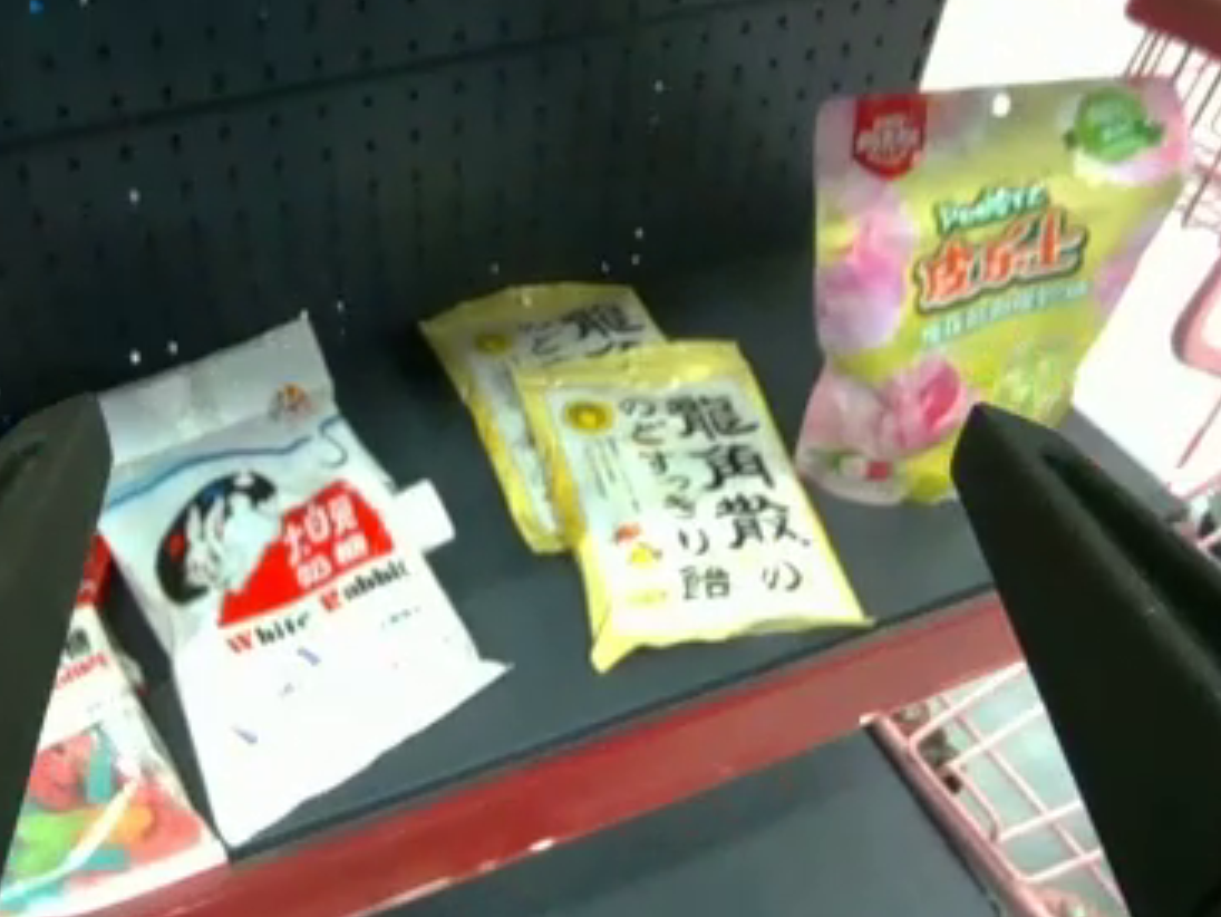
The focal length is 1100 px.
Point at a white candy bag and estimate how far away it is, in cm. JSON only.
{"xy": [275, 570], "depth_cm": 48.6}
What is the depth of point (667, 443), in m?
0.560
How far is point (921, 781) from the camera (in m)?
0.881
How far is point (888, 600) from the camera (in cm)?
52.6
